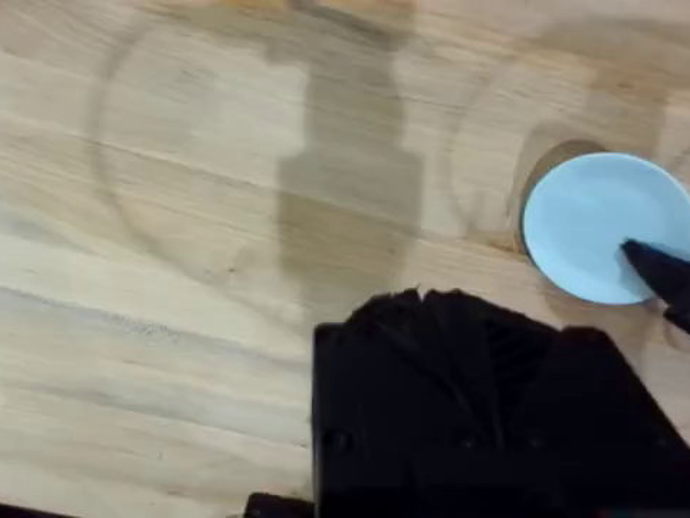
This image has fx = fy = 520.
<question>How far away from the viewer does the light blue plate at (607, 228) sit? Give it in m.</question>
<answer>It's about 0.431 m away.</answer>
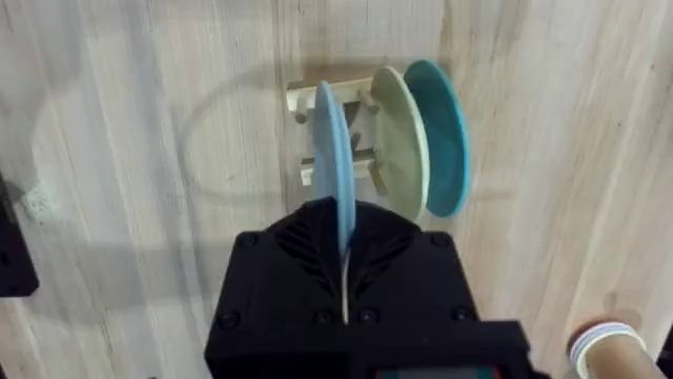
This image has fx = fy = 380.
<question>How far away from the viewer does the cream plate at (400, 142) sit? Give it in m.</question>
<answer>It's about 0.256 m away.</answer>
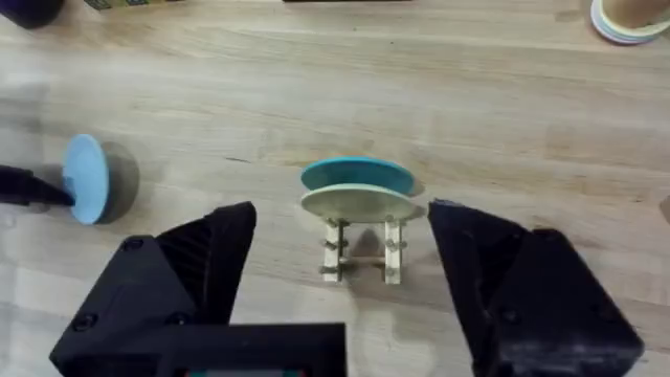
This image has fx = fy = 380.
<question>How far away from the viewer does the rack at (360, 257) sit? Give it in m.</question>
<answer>It's about 0.429 m away.</answer>
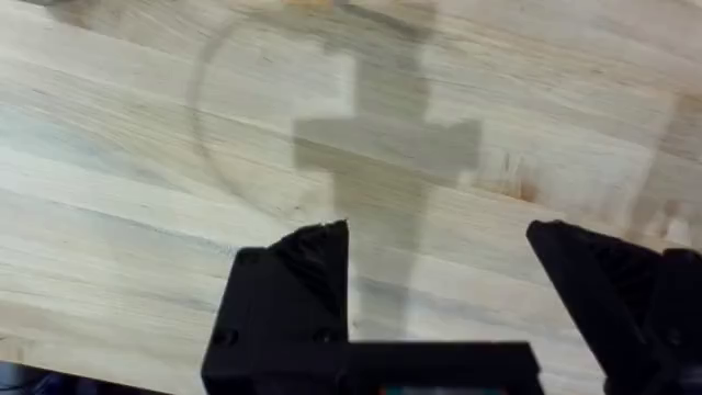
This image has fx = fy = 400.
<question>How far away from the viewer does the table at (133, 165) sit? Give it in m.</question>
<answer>It's about 0.424 m away.</answer>
